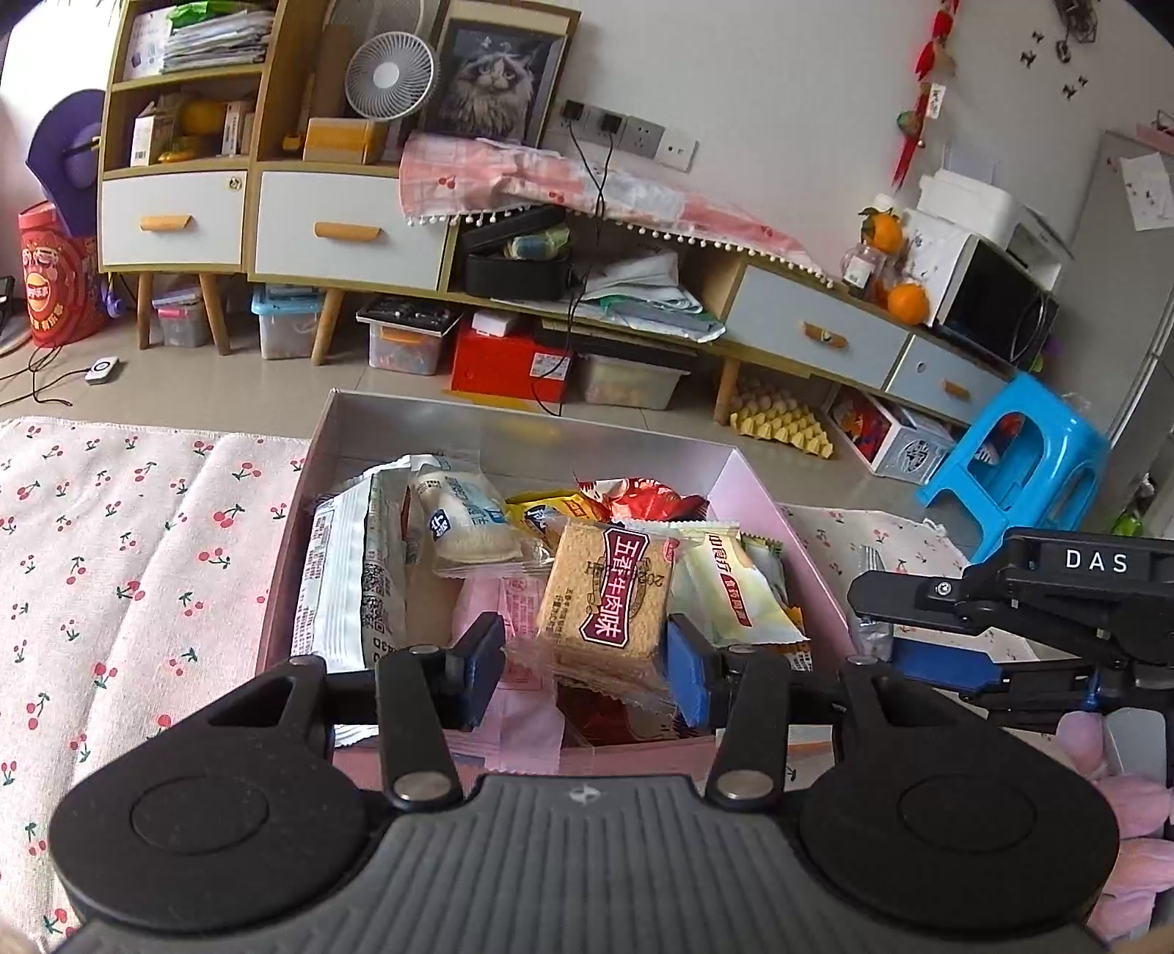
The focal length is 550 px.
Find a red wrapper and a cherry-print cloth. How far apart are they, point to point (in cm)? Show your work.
Red wrapper: at (633, 498), depth: about 27.5 cm
Cherry-print cloth: at (140, 541), depth: about 20.6 cm
Difference in the image plane: about 24.7 cm
Depth difference = 27.5 - 20.6 = 6.9 cm
Distance = sqrt(difference in the image plane^2 + depth difference^2) = sqrt(24.7^2 + 6.9^2) = 25.6 cm
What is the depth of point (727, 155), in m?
1.04
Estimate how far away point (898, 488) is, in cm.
127.1
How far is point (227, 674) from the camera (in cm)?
17.8
